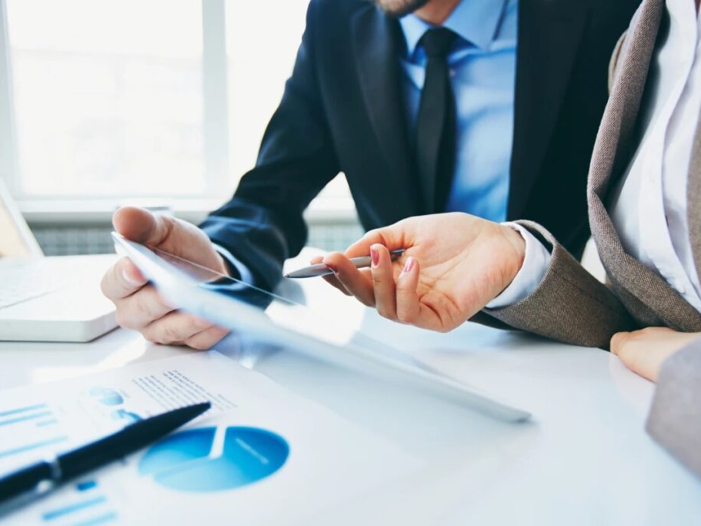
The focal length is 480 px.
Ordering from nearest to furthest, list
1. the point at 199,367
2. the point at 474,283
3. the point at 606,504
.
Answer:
the point at 606,504 < the point at 199,367 < the point at 474,283

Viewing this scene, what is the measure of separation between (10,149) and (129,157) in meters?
0.35

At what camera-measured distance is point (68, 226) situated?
1472 millimetres

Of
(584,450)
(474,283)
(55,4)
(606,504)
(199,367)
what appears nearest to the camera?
(606,504)

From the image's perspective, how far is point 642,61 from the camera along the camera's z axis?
40 centimetres

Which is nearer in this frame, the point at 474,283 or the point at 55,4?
the point at 474,283

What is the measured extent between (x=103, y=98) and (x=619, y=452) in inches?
73.3

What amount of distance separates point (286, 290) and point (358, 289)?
0.23 metres

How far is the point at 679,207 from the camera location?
1.24 ft

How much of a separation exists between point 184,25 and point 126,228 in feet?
5.11

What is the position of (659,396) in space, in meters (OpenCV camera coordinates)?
(0.14, 0.06, 0.22)

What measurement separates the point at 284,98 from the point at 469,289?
2.16 feet

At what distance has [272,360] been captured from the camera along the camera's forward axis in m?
0.38

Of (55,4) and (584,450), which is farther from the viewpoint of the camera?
(55,4)

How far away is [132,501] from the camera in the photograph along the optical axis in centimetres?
20

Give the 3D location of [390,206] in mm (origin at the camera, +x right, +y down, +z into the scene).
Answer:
(75, -106, 905)

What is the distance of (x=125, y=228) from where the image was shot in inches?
16.6

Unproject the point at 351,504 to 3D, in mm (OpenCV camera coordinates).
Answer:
(0, 102, 203)

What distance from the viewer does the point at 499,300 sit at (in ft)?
1.52

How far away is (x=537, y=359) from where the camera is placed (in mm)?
396

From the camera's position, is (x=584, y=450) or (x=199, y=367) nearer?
(x=584, y=450)

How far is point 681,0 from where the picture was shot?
15.6 inches

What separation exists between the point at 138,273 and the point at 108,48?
1.57 m
